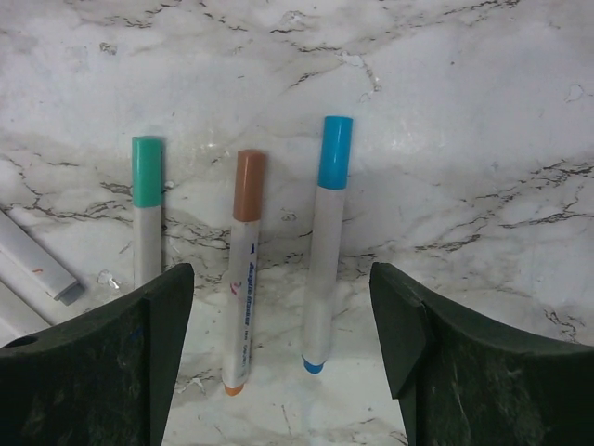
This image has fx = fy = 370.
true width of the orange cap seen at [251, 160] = 12 millimeters
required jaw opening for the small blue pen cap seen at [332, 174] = 12 millimeters
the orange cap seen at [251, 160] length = 31 millimeters
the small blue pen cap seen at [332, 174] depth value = 157 millimeters
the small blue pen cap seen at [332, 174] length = 31 millimeters
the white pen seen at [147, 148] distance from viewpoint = 157 millimeters
